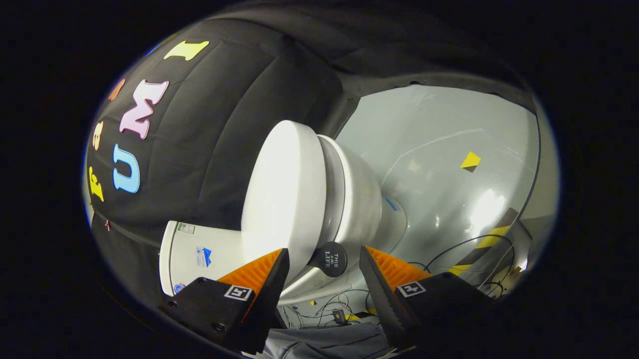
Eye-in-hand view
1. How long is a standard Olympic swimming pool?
A standard Olympic swimming pool is 50 metres long.
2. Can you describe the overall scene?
A wide fisheye view shows a white toilet standing in front of dark fabric decorated with colourful letters. The floor is pale and shiny, with cables and some yellow and black striped tape. Two black and orange gripper fingers reach in from the bottom.
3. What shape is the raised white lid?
The lid is a rounded oval.
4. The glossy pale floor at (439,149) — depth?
About 15.7 inches.
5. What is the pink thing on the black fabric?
It is a letter M.
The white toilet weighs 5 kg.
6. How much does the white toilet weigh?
5 kg.
